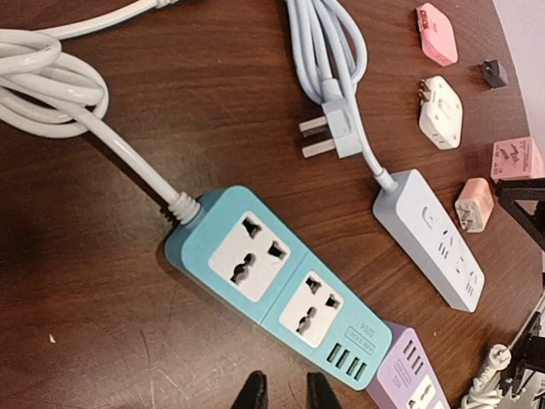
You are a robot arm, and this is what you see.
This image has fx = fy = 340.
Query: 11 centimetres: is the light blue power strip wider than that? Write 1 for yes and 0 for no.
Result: 0
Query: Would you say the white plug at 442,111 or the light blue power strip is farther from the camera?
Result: white plug
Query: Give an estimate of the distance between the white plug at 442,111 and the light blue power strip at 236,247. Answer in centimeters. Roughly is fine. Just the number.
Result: 25
